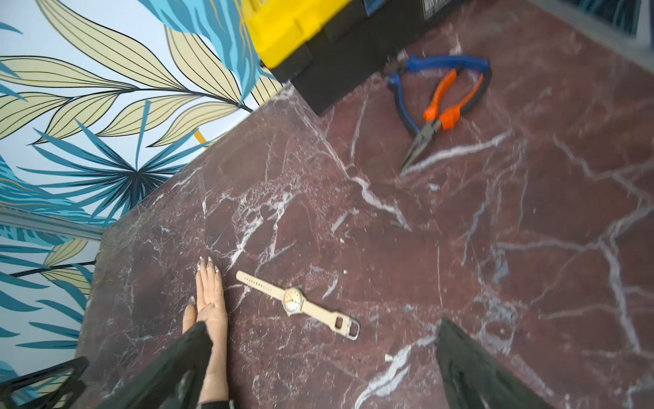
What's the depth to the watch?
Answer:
32.9 cm
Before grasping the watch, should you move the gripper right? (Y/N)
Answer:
N
